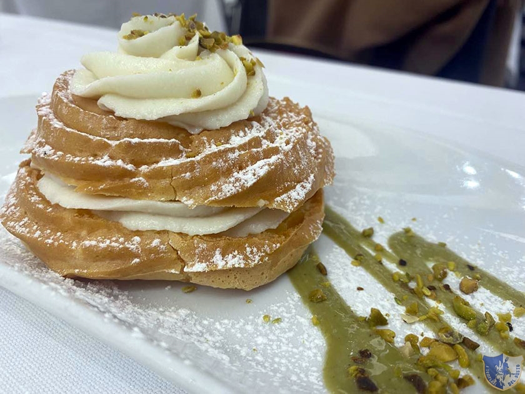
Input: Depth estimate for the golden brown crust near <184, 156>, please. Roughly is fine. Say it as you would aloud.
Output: nineteen centimetres
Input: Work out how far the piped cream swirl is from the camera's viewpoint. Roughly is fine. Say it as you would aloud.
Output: nineteen centimetres
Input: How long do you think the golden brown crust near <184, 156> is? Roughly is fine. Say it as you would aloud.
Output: eight centimetres
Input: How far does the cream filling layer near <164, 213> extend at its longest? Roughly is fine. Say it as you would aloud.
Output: six centimetres
